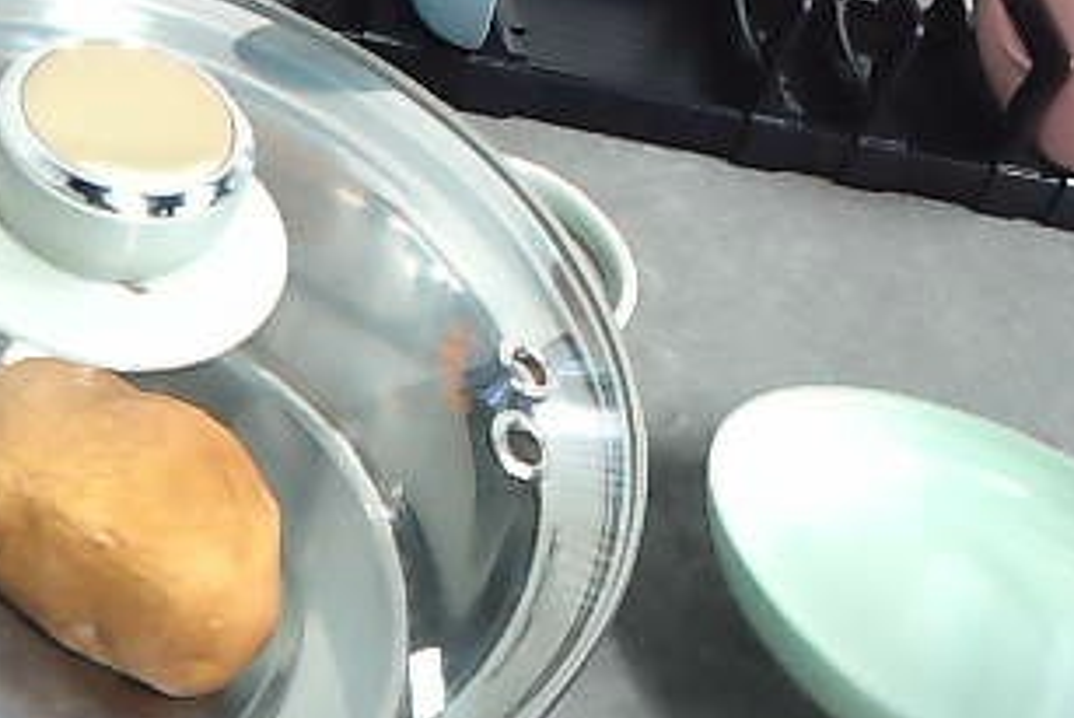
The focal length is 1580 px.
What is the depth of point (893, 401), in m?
0.54
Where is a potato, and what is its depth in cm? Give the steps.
Pixel: (110, 506)
Opposite edges: (56, 639), (167, 397)
Apparent span = √((167 − 56)² + (639 − 397)²) = 266 px
True span ≈ 6.1 cm
Distance from the camera = focal length × true span ÷ apparent span = 1580 × 6.1 ÷ 266 = 36.2 cm
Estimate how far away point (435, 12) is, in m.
0.60
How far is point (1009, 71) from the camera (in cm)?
69.7
